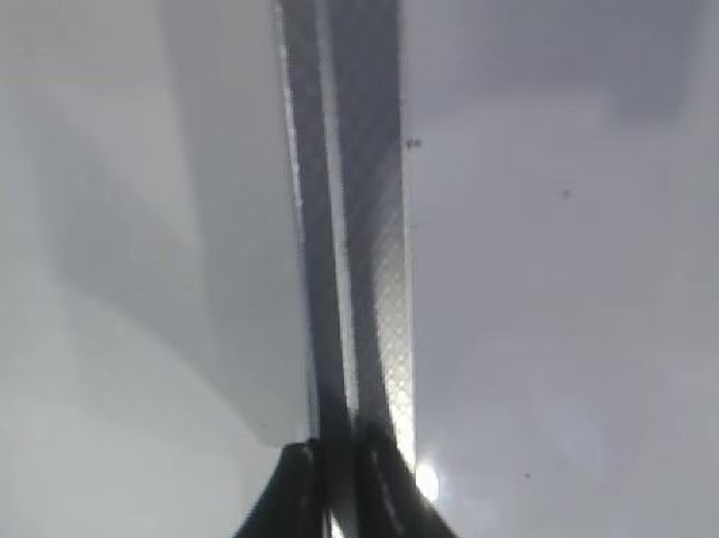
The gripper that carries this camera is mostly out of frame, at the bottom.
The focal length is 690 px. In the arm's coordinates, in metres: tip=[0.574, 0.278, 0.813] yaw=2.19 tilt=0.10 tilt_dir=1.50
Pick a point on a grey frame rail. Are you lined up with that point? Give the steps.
Grey frame rail: pixel (364, 211)
Spot straight below the gripper: (340, 488)
Offset right in the picture ≈ 0.003 m
Offset up in the picture ≈ 0.053 m
Picture right, in the arm's axes = (cos(yaw), sin(yaw)) = (cos(2.19), sin(2.19)) = (-0.580, 0.814)
Picture up, in the arm's axes = (-sin(yaw), cos(yaw)) = (-0.814, -0.580)
Move = offset right * picture right + offset up * picture up = 0.003 * (-0.580, 0.814) + 0.053 * (-0.814, -0.580) = (-0.045, -0.028) m
Goal = tip + move = (0.574, 0.278) + (-0.045, -0.028) = (0.529, 0.250) m
Distance to move = sqrt((-0.045)^2 + (-0.028)^2) = 0.053 m
Lined up (within 0.02 m)? 0.053 >= 0.02, so no
